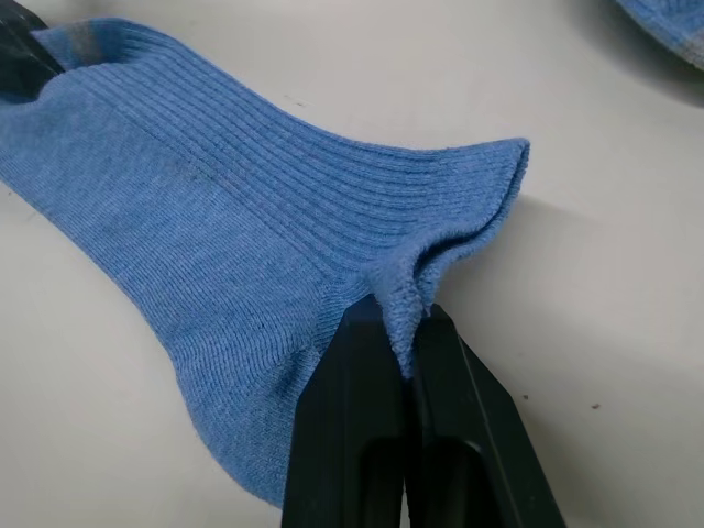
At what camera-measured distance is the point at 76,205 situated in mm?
131

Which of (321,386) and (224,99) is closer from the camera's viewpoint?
(321,386)

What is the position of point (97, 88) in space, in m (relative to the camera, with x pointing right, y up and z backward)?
(-0.088, 0.061, -0.147)

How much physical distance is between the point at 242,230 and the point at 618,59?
0.134 m

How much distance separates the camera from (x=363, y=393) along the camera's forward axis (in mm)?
61

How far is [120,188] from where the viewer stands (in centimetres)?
13.1

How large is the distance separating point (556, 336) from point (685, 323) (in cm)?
3.1

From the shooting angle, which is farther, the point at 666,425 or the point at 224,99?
the point at 224,99

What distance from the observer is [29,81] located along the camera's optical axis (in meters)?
0.152

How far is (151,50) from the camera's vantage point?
153mm

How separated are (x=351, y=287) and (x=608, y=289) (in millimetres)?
64

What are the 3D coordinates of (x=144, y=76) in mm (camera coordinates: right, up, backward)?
(-72, 65, -149)

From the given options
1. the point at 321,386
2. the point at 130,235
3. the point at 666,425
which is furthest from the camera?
the point at 130,235

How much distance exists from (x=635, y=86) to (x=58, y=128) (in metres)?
0.190

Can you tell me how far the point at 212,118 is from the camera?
0.137 meters

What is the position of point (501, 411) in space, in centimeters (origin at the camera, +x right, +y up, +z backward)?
(2.2, -2.1, -6.1)

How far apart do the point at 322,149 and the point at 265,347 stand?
0.195 ft

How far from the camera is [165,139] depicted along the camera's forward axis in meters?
0.135

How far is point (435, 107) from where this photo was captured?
0.447ft

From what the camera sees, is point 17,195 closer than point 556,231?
No

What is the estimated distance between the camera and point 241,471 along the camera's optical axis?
0.085 meters

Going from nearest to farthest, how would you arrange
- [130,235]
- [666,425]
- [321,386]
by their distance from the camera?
[321,386] < [666,425] < [130,235]

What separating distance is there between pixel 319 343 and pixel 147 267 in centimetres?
5.4
